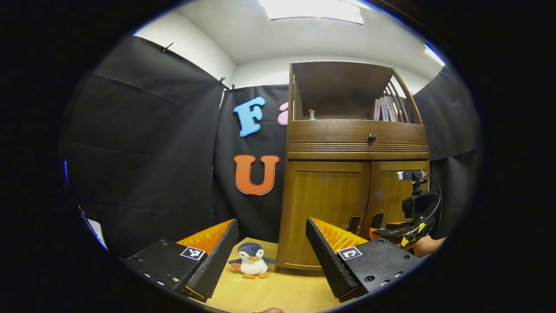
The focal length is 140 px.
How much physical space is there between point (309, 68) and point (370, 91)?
0.428 m

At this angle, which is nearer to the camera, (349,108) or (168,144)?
(168,144)

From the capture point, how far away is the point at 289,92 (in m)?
0.533

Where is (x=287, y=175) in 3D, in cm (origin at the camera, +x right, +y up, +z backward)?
(3.2, -6.2, -43.5)

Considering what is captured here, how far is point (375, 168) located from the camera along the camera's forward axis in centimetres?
36.3

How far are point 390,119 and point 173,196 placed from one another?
129.1 cm

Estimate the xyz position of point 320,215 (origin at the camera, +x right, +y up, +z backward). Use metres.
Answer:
(0.140, -0.208, -0.396)

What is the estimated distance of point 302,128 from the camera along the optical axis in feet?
1.501

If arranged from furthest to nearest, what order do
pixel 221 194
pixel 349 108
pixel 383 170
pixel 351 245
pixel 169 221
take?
pixel 221 194 > pixel 349 108 > pixel 169 221 > pixel 383 170 > pixel 351 245

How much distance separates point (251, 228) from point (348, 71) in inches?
50.39

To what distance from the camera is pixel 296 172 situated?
0.429 meters

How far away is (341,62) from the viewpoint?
50.3cm

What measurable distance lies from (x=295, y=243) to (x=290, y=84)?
0.733 metres

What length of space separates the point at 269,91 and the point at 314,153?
883 millimetres

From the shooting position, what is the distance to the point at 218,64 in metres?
1.307

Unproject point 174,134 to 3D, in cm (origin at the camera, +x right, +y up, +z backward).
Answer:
(-58.5, 15.0, -62.9)

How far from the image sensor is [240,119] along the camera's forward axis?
38.46 inches

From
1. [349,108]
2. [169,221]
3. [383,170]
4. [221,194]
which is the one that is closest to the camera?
[383,170]

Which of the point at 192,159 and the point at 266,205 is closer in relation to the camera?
the point at 192,159

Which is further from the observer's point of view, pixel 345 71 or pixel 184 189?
pixel 184 189

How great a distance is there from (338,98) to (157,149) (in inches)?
45.62

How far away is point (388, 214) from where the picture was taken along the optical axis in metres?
0.327

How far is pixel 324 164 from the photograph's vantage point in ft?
1.343
